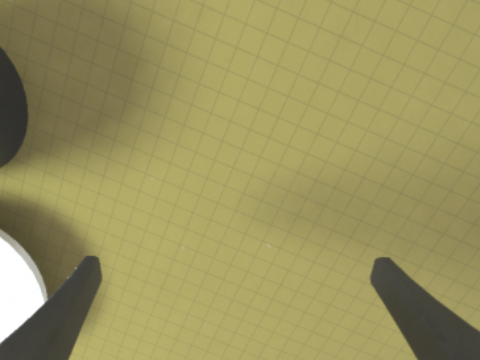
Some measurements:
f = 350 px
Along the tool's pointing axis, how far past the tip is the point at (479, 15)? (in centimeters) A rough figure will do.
7 cm.
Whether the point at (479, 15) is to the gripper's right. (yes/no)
Yes.
